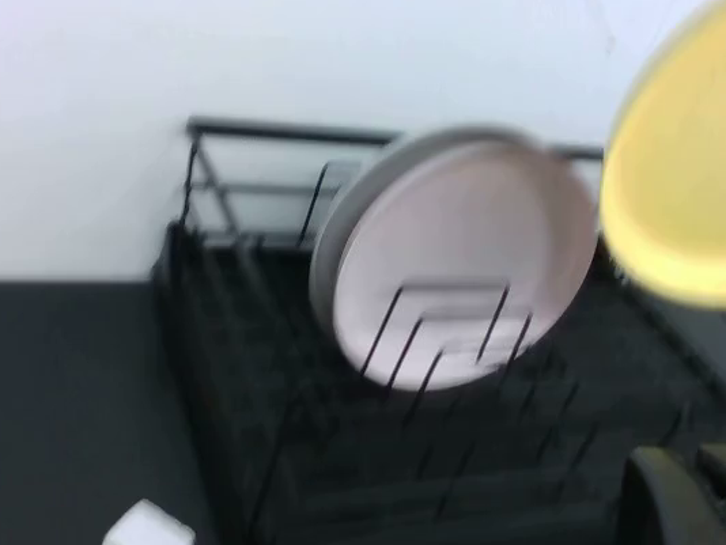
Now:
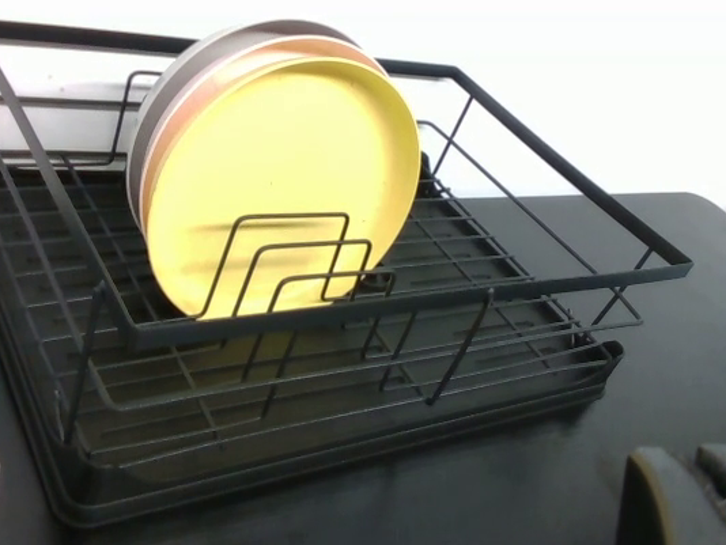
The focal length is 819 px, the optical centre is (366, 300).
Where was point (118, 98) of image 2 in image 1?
[311, 186]
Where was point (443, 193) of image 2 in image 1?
[623, 280]
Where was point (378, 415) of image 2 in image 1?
[552, 518]
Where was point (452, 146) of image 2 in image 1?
hidden
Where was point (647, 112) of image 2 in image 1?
out of view
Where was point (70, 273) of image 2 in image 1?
[258, 352]
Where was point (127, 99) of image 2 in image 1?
[318, 187]
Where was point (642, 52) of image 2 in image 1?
out of view
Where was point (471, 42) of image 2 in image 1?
hidden
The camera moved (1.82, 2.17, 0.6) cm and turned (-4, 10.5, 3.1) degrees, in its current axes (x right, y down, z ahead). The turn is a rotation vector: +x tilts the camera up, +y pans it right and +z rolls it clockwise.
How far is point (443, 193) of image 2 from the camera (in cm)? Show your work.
Match in image 1: (623, 280)
Lens distortion: small
Without the rotation = (623, 280) rotated by (4, -10.5, -3.1) degrees = (463, 215)
Shift in y = 215 - 193 = 22 px
Pixels from centre = 215 - 300 = -85 px
Depth = (focal length * move down - pixels from centre * move ahead) / shift = (819 * 2.17 - (-85) * 0.6) / 22 = (1777.23 - (-51)) / 22 = 1828.23 / 22 = 83.1 cm
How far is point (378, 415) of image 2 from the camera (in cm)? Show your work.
Match in image 1: (552, 518)
Lens distortion: small
Without the rotation = (552, 518) rotated by (4, -10.5, -3.1) degrees = (407, 447)
Shift in y = 447 - 415 = 32 px
Pixels from centre = 447 - 300 = 147 px
Depth = (focal length * move down - pixels from centre * move ahead) / shift = (819 * 2.17 - 147 * 0.6) / 32 = (1777.23 - 88.2) / 32 = 1689.03 / 32 = 52.8 cm
